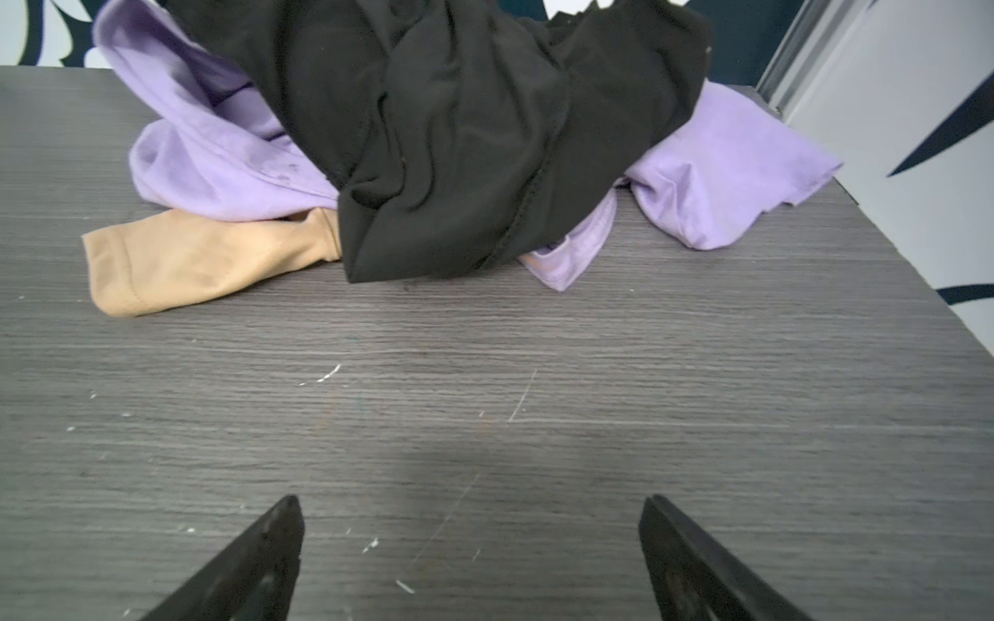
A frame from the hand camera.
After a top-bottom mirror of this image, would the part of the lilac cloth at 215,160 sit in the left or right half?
left
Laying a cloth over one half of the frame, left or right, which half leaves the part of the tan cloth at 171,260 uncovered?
right
